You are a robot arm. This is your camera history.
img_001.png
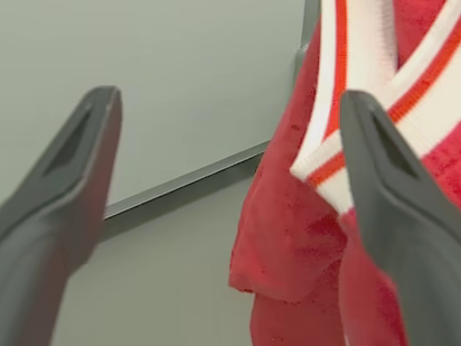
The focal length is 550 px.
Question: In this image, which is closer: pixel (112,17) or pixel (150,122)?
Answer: Pixel (112,17).

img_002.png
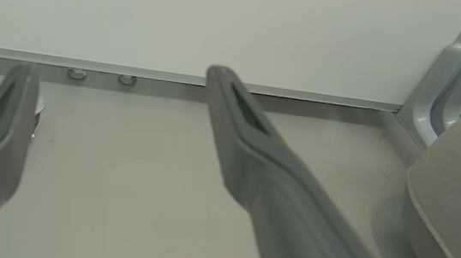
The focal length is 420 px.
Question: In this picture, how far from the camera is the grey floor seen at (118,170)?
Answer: 68.3 centimeters.

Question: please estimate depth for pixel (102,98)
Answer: 78.4 centimeters.

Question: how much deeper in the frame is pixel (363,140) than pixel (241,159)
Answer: 87.9 centimeters.

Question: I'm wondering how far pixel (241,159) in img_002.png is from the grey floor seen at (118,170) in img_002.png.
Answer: 62.4 centimeters.

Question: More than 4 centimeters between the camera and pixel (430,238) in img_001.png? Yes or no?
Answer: Yes.

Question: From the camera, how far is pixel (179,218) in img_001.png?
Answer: 86.3 centimeters.

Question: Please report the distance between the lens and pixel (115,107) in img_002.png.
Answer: 77.6 centimeters.

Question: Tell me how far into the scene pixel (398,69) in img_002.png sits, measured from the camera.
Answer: 88.6 centimeters.

